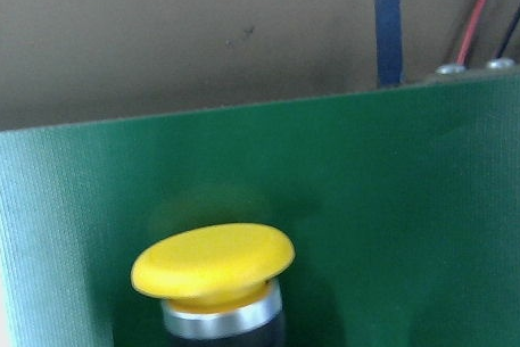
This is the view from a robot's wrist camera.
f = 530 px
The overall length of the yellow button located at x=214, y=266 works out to 1.7 inches.
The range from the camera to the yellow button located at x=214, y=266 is 5.1 inches.
